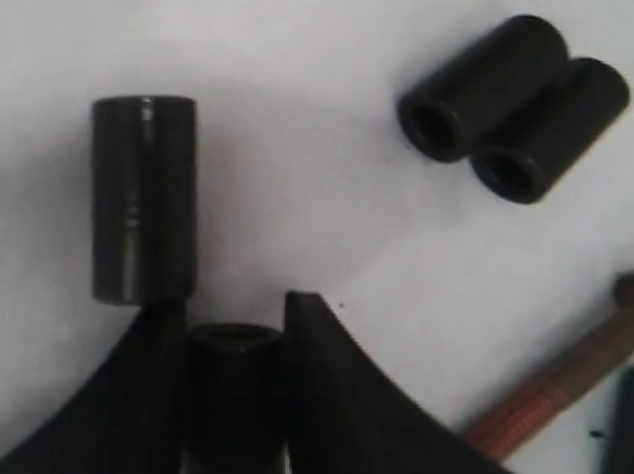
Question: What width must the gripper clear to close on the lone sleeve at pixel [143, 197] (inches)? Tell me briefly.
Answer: The lone sleeve at pixel [143, 197] measures 0.7 inches across.

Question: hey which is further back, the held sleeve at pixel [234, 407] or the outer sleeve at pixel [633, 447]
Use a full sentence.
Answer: As for the held sleeve at pixel [234, 407] and the outer sleeve at pixel [633, 447], the farther away is the outer sleeve.

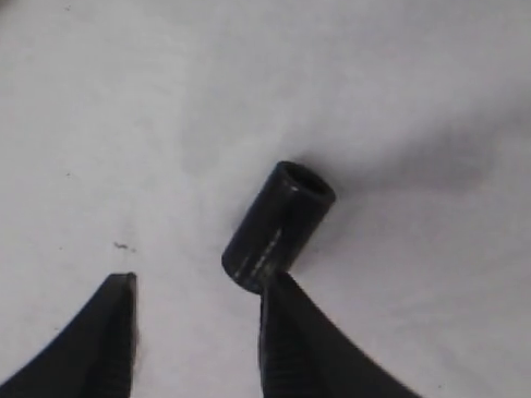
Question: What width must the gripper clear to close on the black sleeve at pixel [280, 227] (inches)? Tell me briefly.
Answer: The black sleeve at pixel [280, 227] measures 0.7 inches across.

